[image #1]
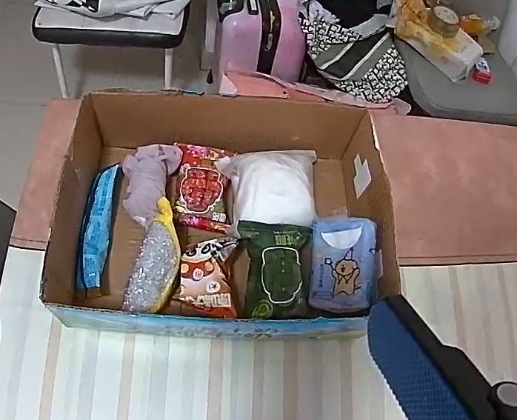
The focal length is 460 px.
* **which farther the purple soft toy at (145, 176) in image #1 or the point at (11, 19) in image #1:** the point at (11, 19) in image #1
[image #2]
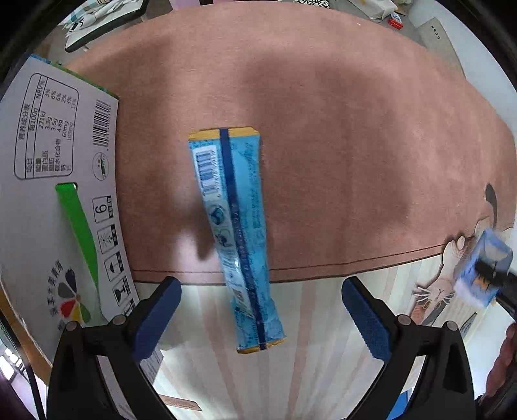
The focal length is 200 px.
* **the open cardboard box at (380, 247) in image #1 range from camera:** 48.1 cm
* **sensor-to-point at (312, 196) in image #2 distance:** 13.2 cm
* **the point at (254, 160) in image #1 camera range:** 53.1 cm
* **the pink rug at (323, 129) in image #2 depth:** 12.1 cm
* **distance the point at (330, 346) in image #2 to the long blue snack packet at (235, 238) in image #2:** 15.6 cm
